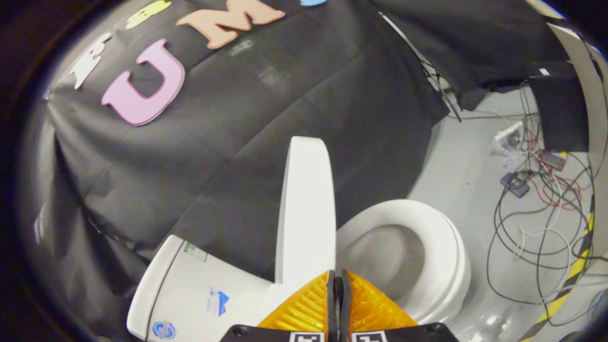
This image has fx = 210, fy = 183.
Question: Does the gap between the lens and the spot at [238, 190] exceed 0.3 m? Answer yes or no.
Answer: yes

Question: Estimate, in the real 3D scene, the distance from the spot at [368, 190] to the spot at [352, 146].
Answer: Just about 0.207 m.

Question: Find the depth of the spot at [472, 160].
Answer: The camera is 0.726 m from the spot at [472, 160].

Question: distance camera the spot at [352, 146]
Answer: It's 0.750 m away.

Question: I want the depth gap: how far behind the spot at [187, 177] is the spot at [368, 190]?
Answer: Roughly 0.201 m.

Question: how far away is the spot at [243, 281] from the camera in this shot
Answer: 0.407 m or so.

